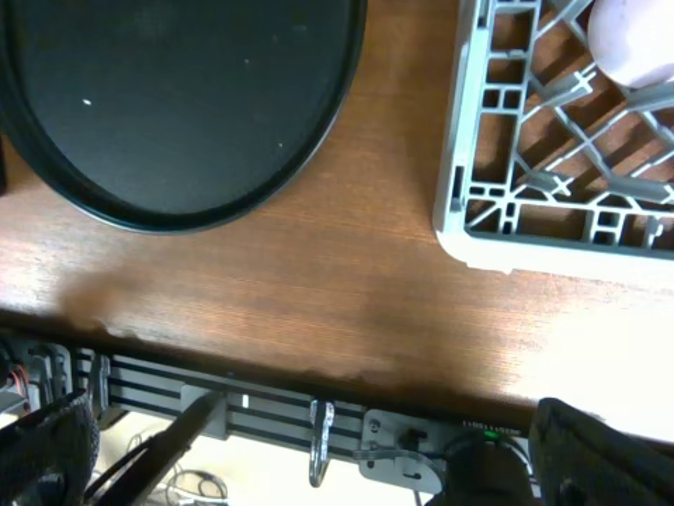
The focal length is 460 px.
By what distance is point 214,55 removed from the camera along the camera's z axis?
1.216ft

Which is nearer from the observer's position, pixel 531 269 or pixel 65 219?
pixel 531 269

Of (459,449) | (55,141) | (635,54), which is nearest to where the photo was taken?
(635,54)

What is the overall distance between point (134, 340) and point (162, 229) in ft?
0.439

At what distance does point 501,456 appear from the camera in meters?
0.343

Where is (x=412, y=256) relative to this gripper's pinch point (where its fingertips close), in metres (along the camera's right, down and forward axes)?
(0.066, -0.032, 0.279)

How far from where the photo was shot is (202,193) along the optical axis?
1.305 ft

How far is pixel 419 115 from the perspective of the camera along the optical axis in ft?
1.147

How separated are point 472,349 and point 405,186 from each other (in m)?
0.144

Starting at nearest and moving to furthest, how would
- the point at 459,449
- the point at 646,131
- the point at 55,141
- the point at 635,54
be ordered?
the point at 635,54 → the point at 646,131 → the point at 459,449 → the point at 55,141

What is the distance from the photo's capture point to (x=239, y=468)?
1.498 ft

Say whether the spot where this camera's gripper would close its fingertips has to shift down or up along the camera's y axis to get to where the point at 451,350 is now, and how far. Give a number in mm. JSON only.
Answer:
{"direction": "down", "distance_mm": 46}

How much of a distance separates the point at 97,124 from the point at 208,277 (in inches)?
6.89

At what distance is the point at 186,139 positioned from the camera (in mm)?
391

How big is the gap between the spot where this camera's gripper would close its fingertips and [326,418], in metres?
0.323

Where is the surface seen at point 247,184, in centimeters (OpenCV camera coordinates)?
(-7.7, -5.8, 38.7)

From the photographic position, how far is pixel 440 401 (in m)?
0.395

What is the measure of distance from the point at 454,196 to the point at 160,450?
0.932 feet

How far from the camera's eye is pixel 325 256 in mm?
389

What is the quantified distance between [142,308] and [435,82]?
338mm

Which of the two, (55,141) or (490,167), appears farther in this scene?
(55,141)

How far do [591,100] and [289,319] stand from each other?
28.5 cm

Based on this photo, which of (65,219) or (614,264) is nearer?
(614,264)

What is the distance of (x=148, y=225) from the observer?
400 millimetres

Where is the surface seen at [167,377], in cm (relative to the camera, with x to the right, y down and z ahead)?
(-16.7, 12.3, 44.0)

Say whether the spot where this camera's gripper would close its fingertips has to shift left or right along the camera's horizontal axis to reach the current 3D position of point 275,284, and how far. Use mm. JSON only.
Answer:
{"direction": "left", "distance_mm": 49}

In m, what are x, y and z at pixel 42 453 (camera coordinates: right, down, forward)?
(-0.050, 0.034, 0.074)
